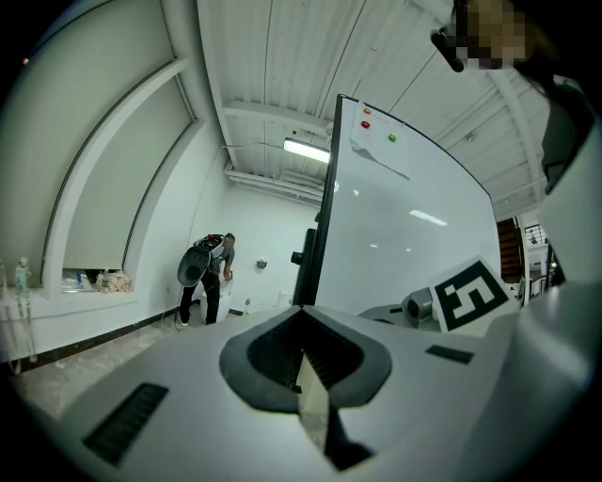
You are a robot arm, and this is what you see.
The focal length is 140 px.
Answer this for the image: the spot at pixel (377,259) closer to the camera than the spot at pixel (234,266)?
Answer:
yes
Answer this for the image: the spot at pixel (292,240) closer to the camera than the spot at pixel (389,168)?
Answer:
no
Answer this for the image: the spot at pixel (341,306) closer to the camera than the spot at pixel (278,211)?
Answer:
yes
how far between the spot at pixel (377,259) and the spot at pixel (292,240)
Report lengths in cm. Roughly is fine. Tell me briefly.
Answer:
Close to 279 cm.
What is the distance between the spot at pixel (341,306) and the spot at pixel (234,266), measured point to point? Report lengths in cm. Roughly is fine. Tell me briefly.
Answer:
Roughly 292 cm.
